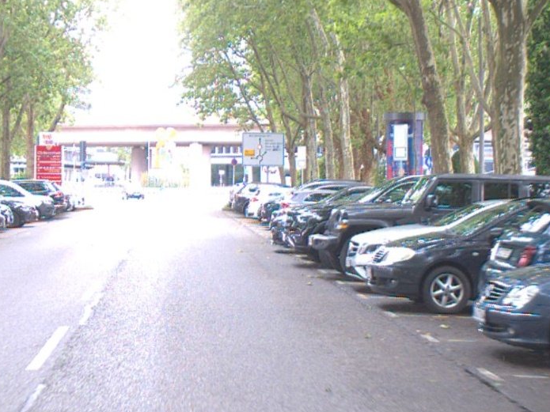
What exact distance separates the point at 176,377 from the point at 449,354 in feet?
10.4

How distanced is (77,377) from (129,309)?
219 inches

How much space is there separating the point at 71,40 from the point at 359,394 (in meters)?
70.0

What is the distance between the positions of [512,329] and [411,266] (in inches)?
190

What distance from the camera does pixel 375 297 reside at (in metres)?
18.4

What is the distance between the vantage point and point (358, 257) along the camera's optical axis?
1923 cm

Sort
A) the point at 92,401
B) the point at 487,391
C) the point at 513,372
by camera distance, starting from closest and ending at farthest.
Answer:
1. the point at 92,401
2. the point at 487,391
3. the point at 513,372

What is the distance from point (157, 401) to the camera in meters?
9.35

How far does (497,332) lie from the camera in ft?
40.0

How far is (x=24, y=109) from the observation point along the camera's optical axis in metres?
79.1

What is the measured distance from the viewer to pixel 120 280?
67.3ft

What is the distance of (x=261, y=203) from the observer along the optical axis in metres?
51.5

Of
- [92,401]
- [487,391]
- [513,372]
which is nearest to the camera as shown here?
[92,401]

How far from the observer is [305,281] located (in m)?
21.4

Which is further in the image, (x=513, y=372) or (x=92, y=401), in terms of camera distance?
(x=513, y=372)

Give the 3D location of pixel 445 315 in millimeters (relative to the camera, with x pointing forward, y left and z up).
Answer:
(16316, -2154, -1329)

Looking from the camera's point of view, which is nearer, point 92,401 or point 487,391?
point 92,401

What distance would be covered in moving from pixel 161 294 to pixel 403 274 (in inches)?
147

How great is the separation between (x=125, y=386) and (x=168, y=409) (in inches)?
39.0

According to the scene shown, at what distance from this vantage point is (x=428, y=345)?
42.9 feet

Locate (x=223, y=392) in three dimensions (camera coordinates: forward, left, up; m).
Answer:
(9.94, 0.41, -1.38)

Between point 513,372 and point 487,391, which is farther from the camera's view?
point 513,372

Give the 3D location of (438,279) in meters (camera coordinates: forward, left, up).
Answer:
(16.33, -2.07, -0.89)
